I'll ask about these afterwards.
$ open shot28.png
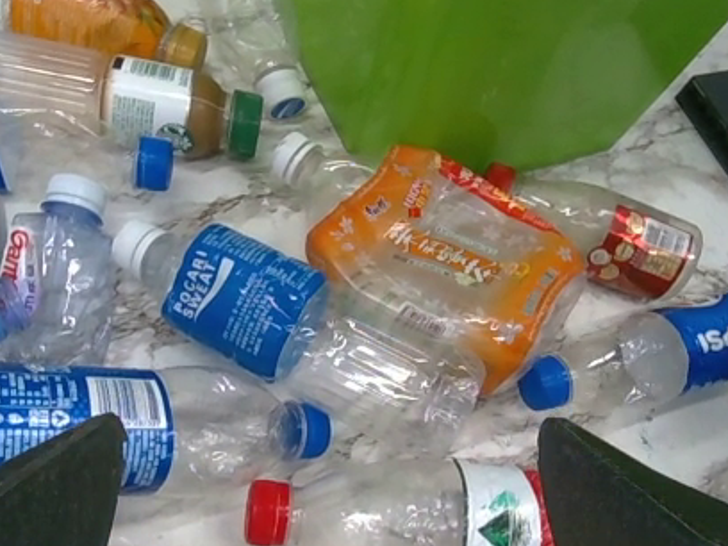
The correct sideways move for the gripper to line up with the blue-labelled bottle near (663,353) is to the right.
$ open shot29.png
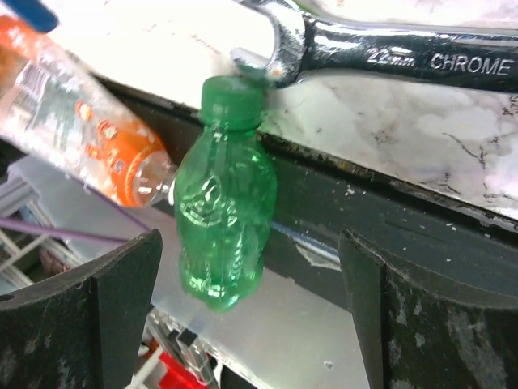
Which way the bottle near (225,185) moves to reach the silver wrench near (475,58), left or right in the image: right.
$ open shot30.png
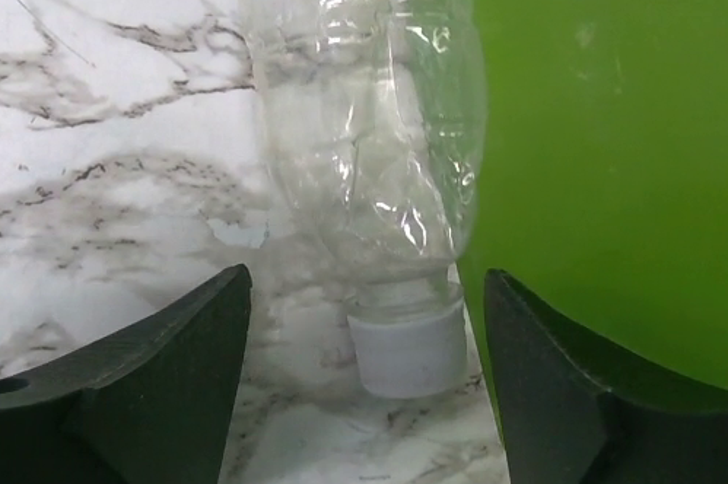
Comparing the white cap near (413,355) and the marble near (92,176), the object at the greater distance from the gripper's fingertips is the marble.
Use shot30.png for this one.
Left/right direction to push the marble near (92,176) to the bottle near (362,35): right.
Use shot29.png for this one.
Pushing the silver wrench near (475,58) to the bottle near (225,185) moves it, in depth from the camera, farther
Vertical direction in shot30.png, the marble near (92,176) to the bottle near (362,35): up.
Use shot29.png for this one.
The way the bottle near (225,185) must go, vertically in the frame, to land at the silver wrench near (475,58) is up.
